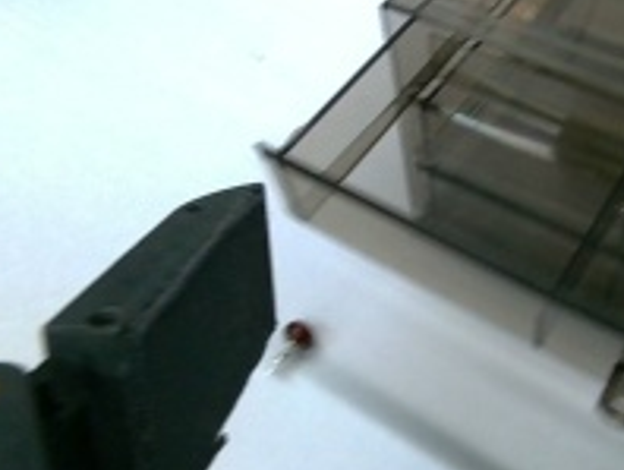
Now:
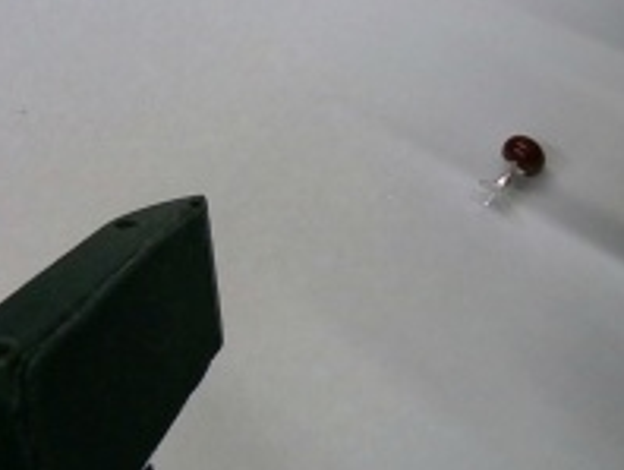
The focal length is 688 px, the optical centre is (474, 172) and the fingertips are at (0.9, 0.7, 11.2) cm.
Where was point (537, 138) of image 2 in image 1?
[307, 324]
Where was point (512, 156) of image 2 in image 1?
[291, 337]
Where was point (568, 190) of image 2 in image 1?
[334, 358]
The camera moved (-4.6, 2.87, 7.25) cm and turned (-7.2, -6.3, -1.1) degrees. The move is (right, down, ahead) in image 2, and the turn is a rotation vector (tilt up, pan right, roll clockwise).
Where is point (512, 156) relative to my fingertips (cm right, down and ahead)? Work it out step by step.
Same point in image 1: (291, 337)
Lens distortion: small
With the camera's turn undone = (291, 337) rotated by (7.2, 6.3, 1.1) degrees = (371, 242)
Parallax in x = 371 − 512 = -141 px
Pixels from centre = 371 − 474 = -103 px
Depth = (focal length × move right − pixels from centre × move ahead) / parallax = (688 × (-4.6) − (-103) × 7.25) / (-141) = (-3164.8 − (-746.75)) / (-141) = -2418.05 / (-141) = 17.1 cm
Right of the camera = (x − centre x) × depth / focal length = (512 − 474) × 17.1 / 688 = 0.9 cm
Down from the camera = (y − centre y) × depth / focal length = (156 − 172) × 17.1 / 688 = -0.4 cm
From the fingertips = (right, down, depth) − fingertips = (0.9, -0.4, 17.1) − (0.9, 0.7, 11.2) = (0.0, -1.1, 5.9) cm
Is that point where the fingertips would close? no
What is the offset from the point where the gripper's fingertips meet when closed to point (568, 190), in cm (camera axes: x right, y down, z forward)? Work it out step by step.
Same point in image 1: (334, 358)
Lens distortion: small
With the camera's turn undone = (334, 358) rotated by (7.2, 6.3, 1.1) degrees = (411, 264)
Parallax in x = 411 − 568 = -157 px
Pixels from centre = 411 − 474 = -63 px
Depth = (focal length × move right − pixels from centre × move ahead) / parallax = (688 × (-4.6) − (-63) × 7.25) / (-157) = (-3164.8 − (-456.75)) / (-157) = -2708.05 / (-157) = 17.2 cm
Right of the camera = (x − centre x) × depth / focal length = (568 − 474) × 17.2 / 688 = 2.4 cm
Down from the camera = (y − centre y) × depth / focal length = (190 − 172) × 17.2 / 688 = 0.4 cm
From the fingertips = (right, down, depth) − fingertips = (2.4, 0.4, 17.2) − (0.9, 0.7, 11.2) = (1.5, -0.3, 6.0) cm
Is that point where the fingertips would close? no
